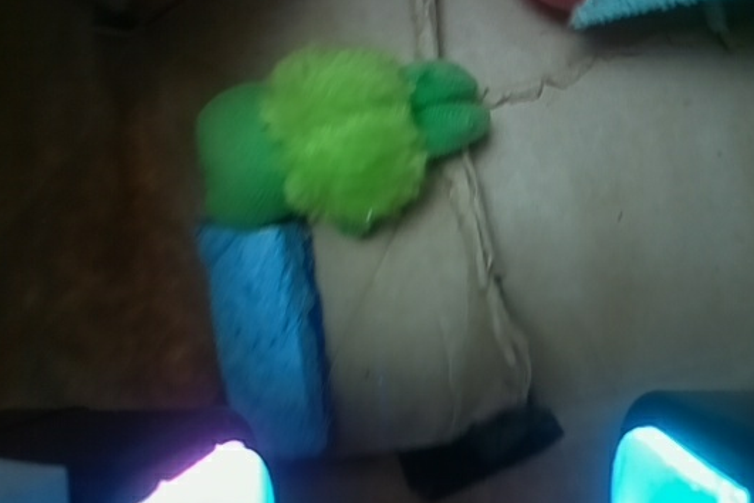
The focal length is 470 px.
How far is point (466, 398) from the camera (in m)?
0.15
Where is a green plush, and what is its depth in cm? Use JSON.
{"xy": [340, 139], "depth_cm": 11.6}
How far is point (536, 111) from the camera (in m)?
0.15
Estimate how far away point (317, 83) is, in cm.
11.6
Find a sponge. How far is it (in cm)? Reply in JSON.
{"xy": [266, 338], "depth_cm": 14.7}
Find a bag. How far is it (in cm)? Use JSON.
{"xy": [666, 255], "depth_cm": 14.2}
